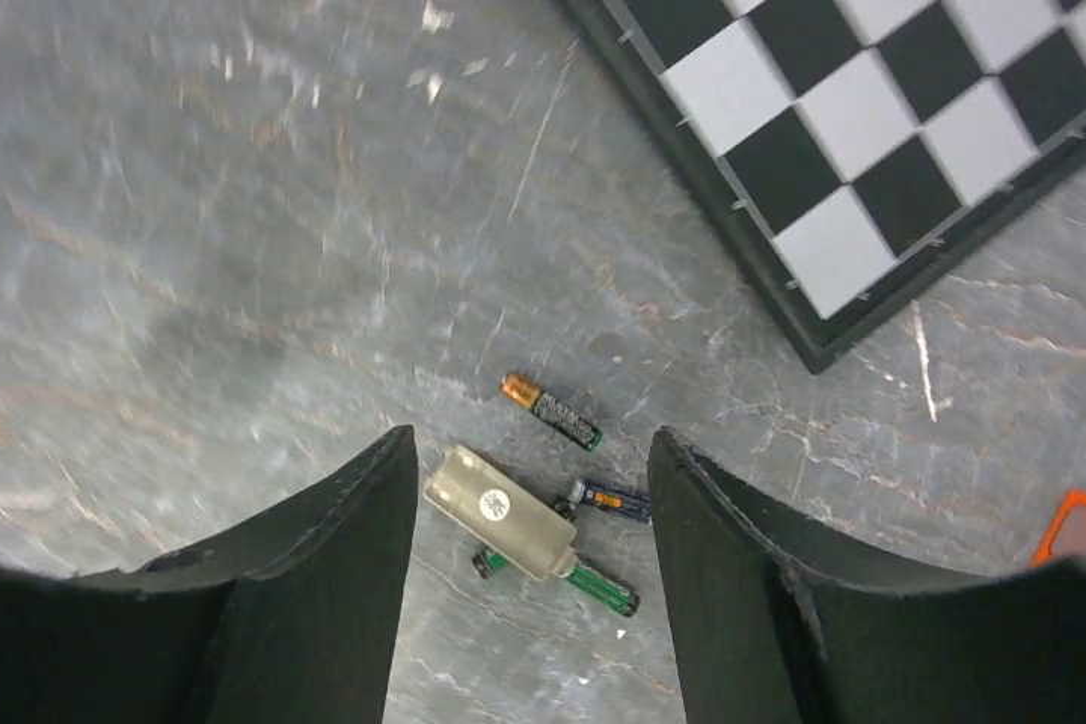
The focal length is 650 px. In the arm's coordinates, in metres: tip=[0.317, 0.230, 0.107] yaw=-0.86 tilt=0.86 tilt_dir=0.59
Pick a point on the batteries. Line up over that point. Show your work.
Batteries: pixel (552, 411)
Going straight down, the gripper lands at: (500, 398)
Gap right in the picture ≈ 0.020 m
Gap up in the picture ≈ -0.004 m
Picture right, in the arm's axes = (cos(yaw), sin(yaw)) = (cos(-0.86), sin(-0.86)) = (0.652, -0.758)
Picture up, in the arm's axes = (-sin(yaw), cos(yaw)) = (0.758, 0.652)
Move = gap right × picture right + gap up × picture up = 0.020 × (0.652, -0.758) + (-0.004) × (0.758, 0.652) = (0.010, -0.018) m
Target = tip + move = (0.317, 0.230) + (0.010, -0.018) = (0.327, 0.212) m
Length of the move = √(0.010² + (-0.018)²) = 0.021 m
Lined up before moving (within 0.02 m)? 0.021 ≥ 0.02, so no
